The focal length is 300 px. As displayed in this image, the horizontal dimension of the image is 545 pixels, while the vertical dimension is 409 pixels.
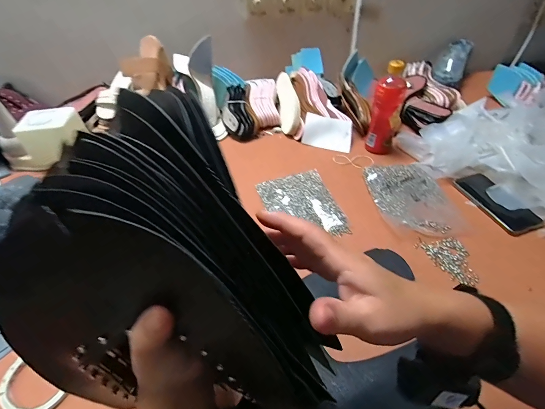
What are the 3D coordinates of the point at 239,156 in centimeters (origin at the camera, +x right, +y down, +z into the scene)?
(-8.6, -12.6, 78.5)

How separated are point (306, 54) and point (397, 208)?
0.582 m

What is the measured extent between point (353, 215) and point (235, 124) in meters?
0.394

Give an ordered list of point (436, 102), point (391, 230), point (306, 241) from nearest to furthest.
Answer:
point (306, 241) < point (391, 230) < point (436, 102)

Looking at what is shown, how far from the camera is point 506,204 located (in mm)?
581

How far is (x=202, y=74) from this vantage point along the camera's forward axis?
2.680 ft

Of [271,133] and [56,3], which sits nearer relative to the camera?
[271,133]

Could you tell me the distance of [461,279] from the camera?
47.2 cm

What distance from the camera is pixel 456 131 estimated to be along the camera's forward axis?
660mm

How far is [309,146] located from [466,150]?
0.340 m

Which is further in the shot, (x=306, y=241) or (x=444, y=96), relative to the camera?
(x=444, y=96)

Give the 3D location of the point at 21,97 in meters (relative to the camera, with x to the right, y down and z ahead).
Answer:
(-0.727, -0.308, 0.865)

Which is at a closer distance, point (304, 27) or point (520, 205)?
point (520, 205)

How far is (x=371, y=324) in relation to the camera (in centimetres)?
18.5

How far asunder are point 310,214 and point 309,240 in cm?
37.6

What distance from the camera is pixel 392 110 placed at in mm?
651

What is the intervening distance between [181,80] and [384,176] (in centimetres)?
60.1

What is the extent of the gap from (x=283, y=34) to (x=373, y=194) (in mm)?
619

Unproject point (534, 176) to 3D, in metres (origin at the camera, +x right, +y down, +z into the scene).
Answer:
(0.468, -0.051, 0.535)

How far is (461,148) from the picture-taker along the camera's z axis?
61.8 centimetres

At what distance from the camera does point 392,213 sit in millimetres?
582

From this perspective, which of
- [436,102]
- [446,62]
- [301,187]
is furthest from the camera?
[446,62]

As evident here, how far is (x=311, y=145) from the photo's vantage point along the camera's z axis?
2.507 feet
